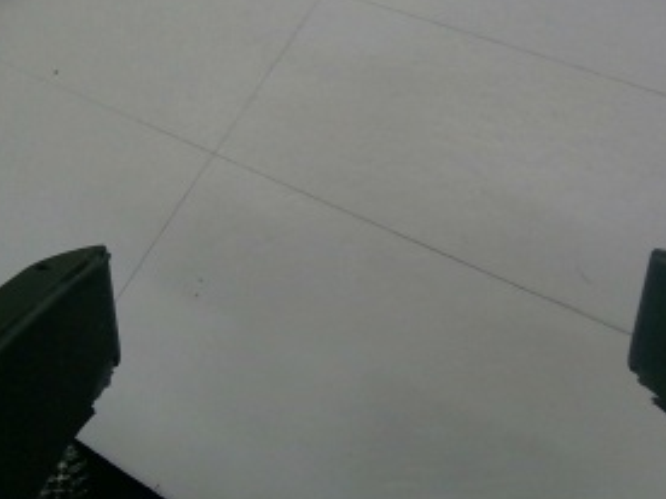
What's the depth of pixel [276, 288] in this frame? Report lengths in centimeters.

18.1

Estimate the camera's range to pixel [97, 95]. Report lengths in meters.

0.218

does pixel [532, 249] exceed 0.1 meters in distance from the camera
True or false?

true

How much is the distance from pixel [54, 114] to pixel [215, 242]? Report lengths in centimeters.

9.7

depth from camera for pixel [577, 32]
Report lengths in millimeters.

210

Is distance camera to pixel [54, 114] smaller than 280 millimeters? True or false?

true

